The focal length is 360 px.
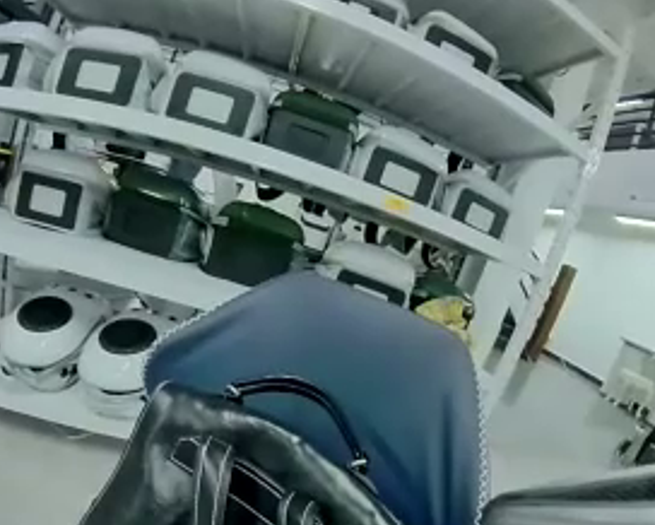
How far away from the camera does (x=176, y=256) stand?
3.743 ft

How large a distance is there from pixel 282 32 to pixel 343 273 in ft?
2.537

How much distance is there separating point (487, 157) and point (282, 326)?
4.609 ft

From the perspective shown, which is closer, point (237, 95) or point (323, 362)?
point (323, 362)

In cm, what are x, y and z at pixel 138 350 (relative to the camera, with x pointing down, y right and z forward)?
(23.4, -55.2, 97.5)

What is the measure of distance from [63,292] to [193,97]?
29.67 inches

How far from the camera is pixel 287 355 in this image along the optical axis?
41.9 centimetres

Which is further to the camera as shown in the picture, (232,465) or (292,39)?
(292,39)

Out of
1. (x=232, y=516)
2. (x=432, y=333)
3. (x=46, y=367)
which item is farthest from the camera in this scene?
(x=46, y=367)

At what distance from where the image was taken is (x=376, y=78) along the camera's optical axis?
1194mm

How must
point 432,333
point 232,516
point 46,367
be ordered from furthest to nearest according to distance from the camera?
1. point 46,367
2. point 432,333
3. point 232,516

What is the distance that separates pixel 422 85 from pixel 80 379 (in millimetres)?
1387

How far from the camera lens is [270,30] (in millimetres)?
1102

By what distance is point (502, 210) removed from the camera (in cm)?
125.3

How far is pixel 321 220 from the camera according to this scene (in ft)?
5.087

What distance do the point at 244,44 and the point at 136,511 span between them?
1413 mm

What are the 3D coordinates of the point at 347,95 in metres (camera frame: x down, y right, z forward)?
(-0.658, 0.074, 1.425)

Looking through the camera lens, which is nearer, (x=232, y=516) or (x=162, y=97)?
(x=232, y=516)

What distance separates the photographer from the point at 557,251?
103.7 centimetres

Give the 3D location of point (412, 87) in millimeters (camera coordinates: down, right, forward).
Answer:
(-573, 265, 1157)

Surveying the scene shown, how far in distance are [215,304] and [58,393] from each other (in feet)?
1.898

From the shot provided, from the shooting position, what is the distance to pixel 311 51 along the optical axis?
45.51 inches

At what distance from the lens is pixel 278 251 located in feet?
3.674
